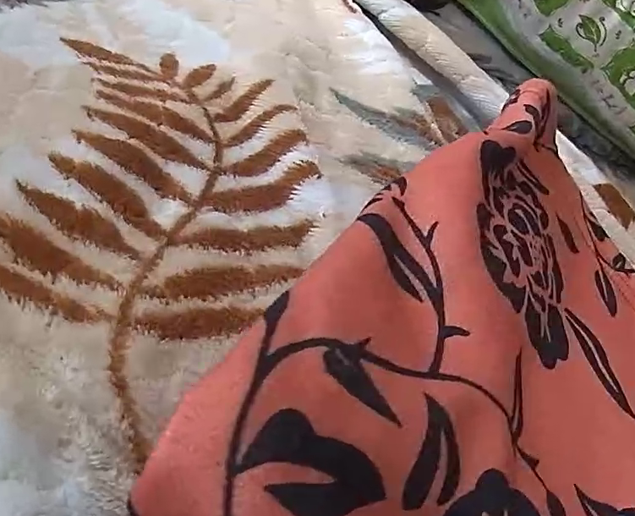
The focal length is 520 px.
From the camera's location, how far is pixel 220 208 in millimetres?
173

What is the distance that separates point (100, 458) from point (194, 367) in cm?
3.6

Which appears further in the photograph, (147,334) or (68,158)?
(68,158)

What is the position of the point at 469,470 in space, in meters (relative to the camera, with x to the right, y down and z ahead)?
(0.032, 0.045, 0.100)

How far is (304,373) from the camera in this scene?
0.09 metres

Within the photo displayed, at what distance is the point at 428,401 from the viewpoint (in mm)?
102

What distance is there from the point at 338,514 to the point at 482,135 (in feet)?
0.44

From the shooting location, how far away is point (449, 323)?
118mm

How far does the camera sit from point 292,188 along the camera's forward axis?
0.607 ft

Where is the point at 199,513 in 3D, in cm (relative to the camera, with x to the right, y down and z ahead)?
(-2.1, 4.1, 7.7)

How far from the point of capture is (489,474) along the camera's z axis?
0.10 meters

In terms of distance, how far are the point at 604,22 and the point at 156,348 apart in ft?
1.13

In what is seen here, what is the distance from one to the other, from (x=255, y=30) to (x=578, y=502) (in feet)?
0.86

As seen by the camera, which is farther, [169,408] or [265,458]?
[169,408]

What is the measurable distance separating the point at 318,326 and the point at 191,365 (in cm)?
4.6

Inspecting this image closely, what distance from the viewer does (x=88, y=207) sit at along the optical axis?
0.15 metres

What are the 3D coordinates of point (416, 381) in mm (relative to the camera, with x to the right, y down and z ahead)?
(20, 26, 103)

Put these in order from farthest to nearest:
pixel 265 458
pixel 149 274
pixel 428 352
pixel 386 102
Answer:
1. pixel 386 102
2. pixel 149 274
3. pixel 428 352
4. pixel 265 458

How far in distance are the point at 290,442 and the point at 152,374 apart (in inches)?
2.10

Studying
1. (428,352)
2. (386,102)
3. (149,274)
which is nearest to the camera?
(428,352)

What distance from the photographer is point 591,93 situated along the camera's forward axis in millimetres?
331

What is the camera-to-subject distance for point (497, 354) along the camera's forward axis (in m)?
0.12

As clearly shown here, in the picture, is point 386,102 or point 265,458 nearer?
point 265,458
